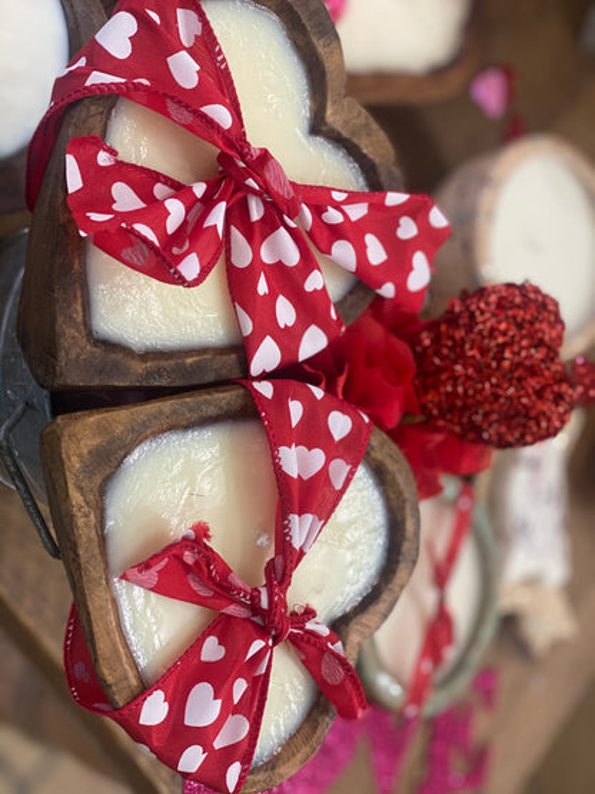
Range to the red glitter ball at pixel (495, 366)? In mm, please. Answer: 474mm
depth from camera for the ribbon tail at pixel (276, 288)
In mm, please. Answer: 448mm
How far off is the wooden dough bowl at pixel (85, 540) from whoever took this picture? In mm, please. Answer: 397mm
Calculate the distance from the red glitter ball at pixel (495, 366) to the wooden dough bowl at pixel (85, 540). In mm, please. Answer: 184mm
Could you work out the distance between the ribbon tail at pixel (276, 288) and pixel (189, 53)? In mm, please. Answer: 93mm
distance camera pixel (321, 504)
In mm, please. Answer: 441mm
